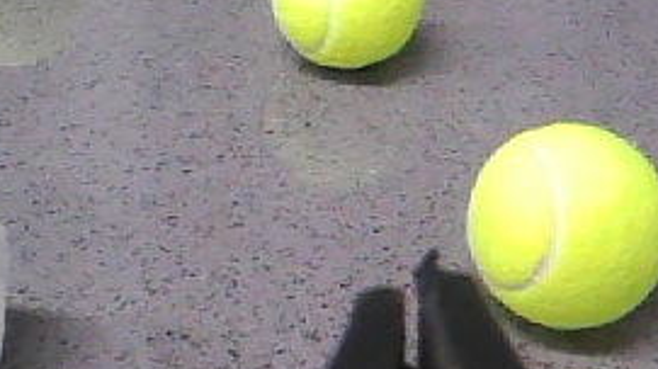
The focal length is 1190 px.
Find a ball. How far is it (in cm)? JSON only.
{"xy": [569, 222], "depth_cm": 36.9}
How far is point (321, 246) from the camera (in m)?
0.43
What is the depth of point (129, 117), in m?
0.49
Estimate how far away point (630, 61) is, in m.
0.58
